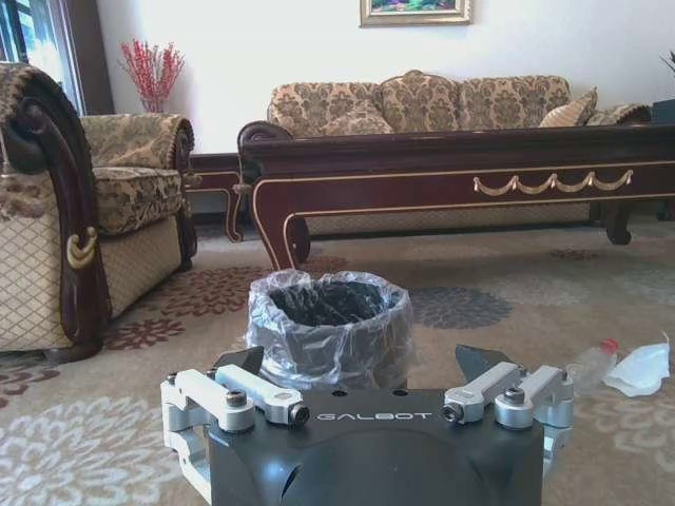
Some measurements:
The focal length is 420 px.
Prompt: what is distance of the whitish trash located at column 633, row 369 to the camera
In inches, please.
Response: Close to 33.0 inches.

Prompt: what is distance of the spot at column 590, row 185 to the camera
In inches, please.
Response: Close to 46.1 inches.

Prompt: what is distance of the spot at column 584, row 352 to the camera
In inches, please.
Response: Close to 37.1 inches.

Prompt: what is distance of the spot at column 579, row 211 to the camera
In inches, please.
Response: Close to 92.7 inches.

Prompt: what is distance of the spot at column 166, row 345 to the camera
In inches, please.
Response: Close to 43.3 inches.

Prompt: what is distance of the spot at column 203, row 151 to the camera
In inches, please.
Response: Close to 121.8 inches.

